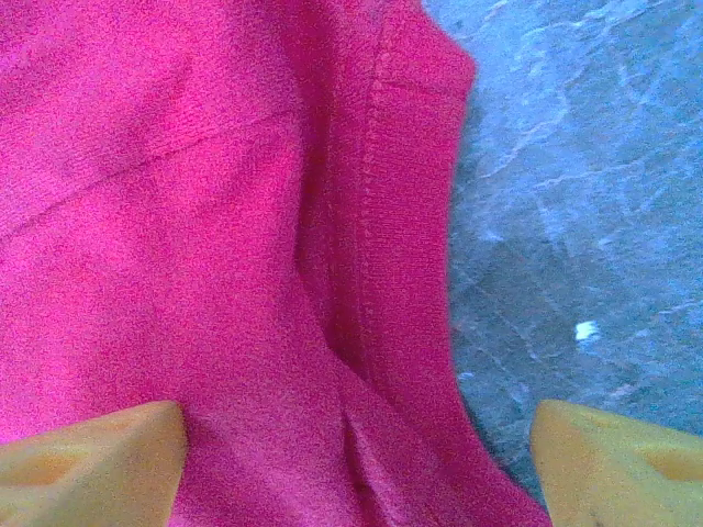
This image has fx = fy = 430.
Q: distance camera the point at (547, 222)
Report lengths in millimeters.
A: That's 97mm.
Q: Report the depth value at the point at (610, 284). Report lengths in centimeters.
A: The point at (610, 284) sits about 9.9cm away.
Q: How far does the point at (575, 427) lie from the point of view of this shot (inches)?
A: Depth: 3.0in.
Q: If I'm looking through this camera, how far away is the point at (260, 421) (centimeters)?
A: I'd estimate 9.3cm.
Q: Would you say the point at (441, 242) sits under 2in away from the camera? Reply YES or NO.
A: NO
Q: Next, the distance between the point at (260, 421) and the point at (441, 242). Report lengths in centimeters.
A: Looks like 5.6cm.
